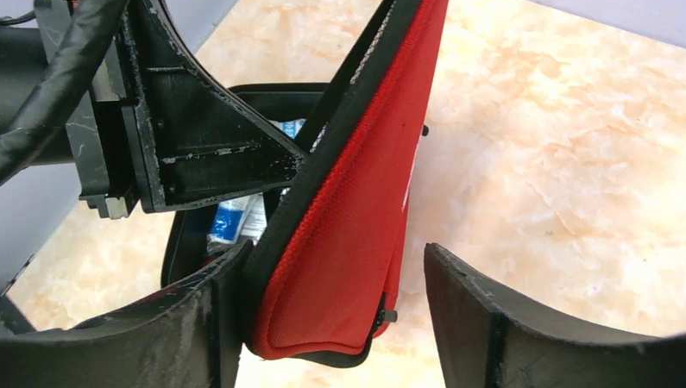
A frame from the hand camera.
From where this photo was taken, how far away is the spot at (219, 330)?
4.0 inches.
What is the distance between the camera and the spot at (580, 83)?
16.6 inches.
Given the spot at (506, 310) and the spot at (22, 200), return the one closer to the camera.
The spot at (506, 310).
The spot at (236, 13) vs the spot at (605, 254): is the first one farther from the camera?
Yes.
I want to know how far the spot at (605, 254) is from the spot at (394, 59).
14.3 inches.
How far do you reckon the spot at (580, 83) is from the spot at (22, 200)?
29.9 inches.
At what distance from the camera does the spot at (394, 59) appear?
4.4 inches.
